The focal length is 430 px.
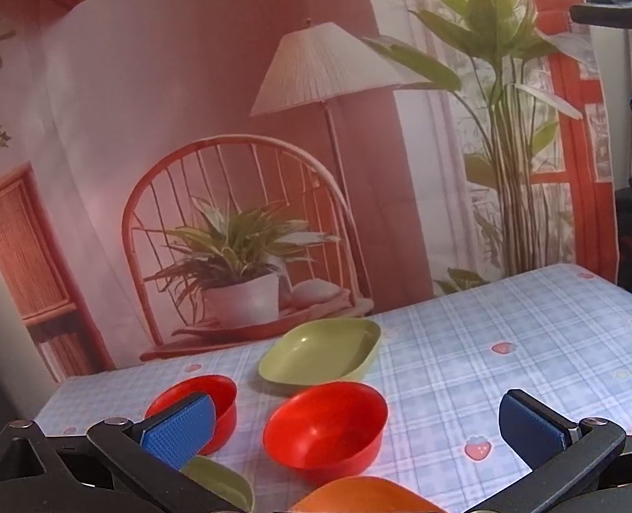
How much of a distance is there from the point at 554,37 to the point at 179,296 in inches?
31.79

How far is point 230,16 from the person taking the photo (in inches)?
24.10

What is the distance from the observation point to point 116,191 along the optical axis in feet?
2.332

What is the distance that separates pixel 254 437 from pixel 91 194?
525mm

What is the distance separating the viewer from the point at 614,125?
3.004ft

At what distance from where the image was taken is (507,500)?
5.7 cm

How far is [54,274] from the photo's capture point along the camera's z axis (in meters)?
0.761

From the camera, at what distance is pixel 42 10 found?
598 millimetres

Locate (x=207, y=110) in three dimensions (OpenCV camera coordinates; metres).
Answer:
(-0.175, -0.234, 0.664)

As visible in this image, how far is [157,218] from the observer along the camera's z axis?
0.725 meters

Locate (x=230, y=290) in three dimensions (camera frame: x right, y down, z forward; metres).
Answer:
(-0.151, 0.058, 0.766)

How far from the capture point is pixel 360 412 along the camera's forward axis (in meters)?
0.409

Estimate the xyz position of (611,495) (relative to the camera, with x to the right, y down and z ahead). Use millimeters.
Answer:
(47, 38, 51)

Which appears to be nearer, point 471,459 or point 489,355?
point 471,459

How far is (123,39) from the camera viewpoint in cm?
62.3

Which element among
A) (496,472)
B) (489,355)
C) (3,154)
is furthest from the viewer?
(3,154)

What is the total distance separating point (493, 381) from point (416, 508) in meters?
0.194

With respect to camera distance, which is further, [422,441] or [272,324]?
[272,324]

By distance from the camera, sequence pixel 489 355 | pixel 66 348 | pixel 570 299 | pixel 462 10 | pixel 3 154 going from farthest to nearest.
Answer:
pixel 66 348 > pixel 3 154 > pixel 462 10 > pixel 570 299 > pixel 489 355

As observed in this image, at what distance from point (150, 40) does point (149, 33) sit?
13 mm

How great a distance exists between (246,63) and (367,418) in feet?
1.772

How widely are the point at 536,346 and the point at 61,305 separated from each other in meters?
0.837
